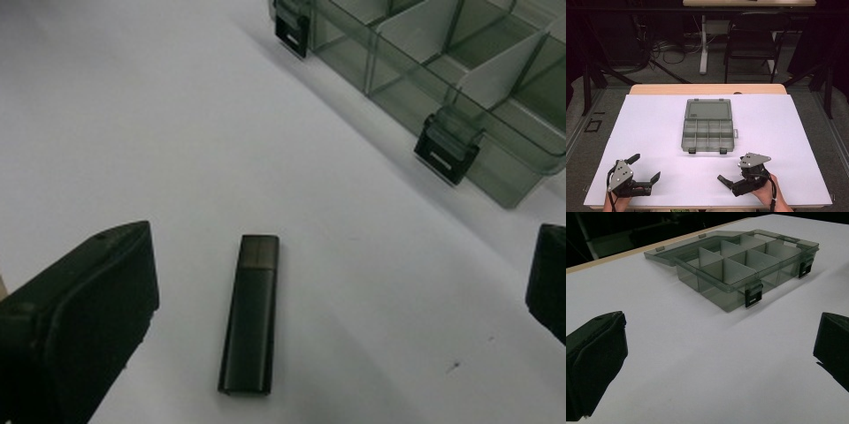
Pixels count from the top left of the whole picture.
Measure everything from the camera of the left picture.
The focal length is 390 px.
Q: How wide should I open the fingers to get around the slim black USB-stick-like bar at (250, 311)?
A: Just about 0.016 metres.
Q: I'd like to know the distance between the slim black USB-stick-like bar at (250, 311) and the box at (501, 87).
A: Approximately 0.164 metres.
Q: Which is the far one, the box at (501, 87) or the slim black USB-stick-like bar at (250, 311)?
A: Farther: the box
